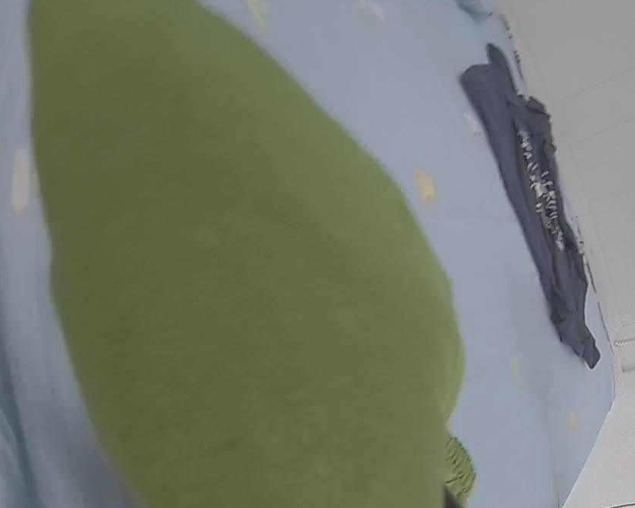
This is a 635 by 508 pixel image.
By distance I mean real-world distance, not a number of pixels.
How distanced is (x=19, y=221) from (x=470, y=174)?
18.58 inches

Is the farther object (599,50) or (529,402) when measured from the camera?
(599,50)

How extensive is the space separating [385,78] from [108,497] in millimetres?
419

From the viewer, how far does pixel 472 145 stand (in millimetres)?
520

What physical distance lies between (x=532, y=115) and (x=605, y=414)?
655mm

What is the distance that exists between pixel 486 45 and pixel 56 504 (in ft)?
3.278

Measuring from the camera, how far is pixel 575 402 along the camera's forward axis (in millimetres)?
539

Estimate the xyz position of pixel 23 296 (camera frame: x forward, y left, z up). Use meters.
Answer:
(0.145, 0.121, -0.017)

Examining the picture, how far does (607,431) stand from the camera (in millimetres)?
740

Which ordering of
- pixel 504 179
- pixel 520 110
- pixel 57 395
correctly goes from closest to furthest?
pixel 57 395 → pixel 504 179 → pixel 520 110

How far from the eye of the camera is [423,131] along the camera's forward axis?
0.424 metres

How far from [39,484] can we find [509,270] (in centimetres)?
51.2

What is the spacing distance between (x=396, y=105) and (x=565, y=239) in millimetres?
545

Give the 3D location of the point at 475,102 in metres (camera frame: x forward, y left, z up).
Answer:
(0.570, -0.245, 0.241)

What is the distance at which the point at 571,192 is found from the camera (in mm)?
904

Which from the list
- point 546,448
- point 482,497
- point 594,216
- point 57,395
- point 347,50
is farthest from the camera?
point 594,216

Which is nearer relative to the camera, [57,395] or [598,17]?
[57,395]

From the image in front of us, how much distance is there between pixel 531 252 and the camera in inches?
22.11

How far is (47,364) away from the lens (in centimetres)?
14.4

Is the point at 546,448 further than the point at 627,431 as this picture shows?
No

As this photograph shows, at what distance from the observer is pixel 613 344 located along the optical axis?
0.811m

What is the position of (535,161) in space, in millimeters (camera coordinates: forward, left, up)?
(702, -429, 187)

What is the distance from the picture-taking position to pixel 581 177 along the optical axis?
88.2cm
